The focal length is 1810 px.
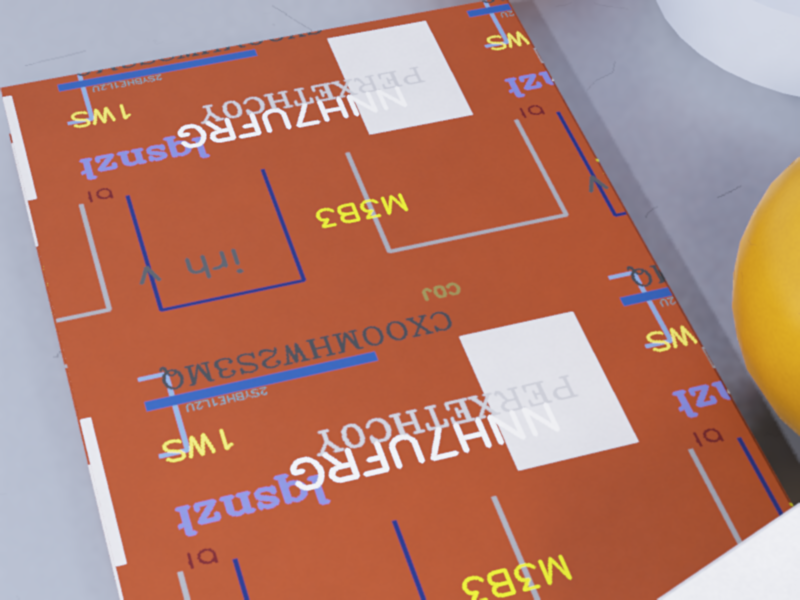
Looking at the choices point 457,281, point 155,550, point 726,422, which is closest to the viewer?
point 155,550

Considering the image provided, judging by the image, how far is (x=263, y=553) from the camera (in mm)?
340

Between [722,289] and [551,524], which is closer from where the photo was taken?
[551,524]

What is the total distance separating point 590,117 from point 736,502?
0.435 feet

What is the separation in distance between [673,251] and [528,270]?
1.76 inches

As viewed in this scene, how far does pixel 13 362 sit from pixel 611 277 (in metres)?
0.13

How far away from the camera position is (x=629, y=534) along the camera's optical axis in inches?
13.57

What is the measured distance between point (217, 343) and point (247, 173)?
0.05 meters

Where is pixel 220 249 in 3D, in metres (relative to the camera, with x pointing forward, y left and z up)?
(0.395, 0.039, 0.011)

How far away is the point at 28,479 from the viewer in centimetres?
37.1

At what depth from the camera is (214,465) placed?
35.5cm

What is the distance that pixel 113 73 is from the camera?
43.6 cm

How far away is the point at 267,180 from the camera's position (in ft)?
1.35

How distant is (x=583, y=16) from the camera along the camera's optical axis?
47.9cm

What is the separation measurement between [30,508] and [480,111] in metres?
0.14

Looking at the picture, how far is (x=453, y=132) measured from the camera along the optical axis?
0.42 m

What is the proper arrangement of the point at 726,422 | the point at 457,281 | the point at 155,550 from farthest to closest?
the point at 457,281 → the point at 726,422 → the point at 155,550

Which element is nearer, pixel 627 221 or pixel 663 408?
pixel 663 408

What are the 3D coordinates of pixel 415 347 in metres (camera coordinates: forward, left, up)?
(0.377, -0.003, -0.010)

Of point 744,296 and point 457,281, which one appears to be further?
point 457,281

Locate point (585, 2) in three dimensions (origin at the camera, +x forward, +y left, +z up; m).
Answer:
(0.483, -0.049, 0.079)

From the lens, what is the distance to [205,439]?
0.36 metres
